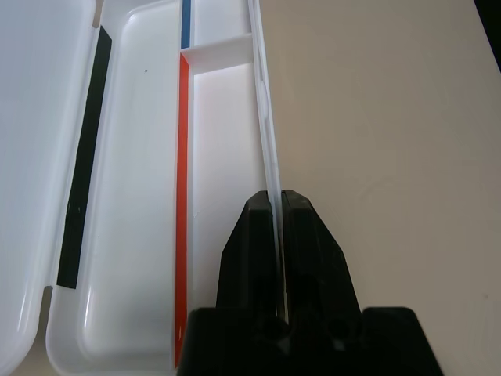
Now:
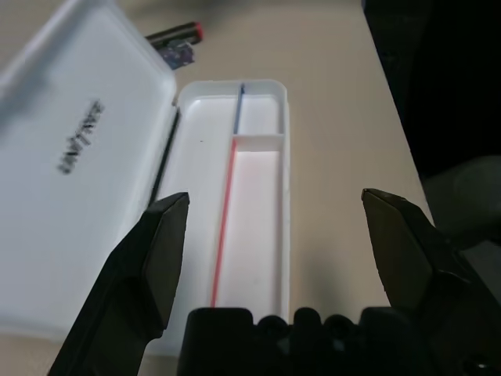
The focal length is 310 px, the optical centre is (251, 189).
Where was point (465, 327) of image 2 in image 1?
on the gripper
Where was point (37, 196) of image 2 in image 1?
out of view
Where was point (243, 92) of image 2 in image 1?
out of view
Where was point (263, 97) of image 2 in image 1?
out of view
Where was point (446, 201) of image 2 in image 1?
out of view
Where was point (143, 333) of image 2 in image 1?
on the gripper
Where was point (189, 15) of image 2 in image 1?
out of view
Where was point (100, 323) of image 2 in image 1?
on the gripper
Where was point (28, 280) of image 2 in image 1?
out of view
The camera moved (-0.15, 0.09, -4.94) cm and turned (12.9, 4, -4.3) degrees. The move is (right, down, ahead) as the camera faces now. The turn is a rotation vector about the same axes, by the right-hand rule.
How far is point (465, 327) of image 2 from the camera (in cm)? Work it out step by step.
Match in image 1: it moves with the camera, so can't triangulate
Depth by eye ~ 6.9 cm
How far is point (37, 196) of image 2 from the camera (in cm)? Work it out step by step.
Match in image 1: out of view, so can't triangulate
Depth by eye ~ 14.5 cm
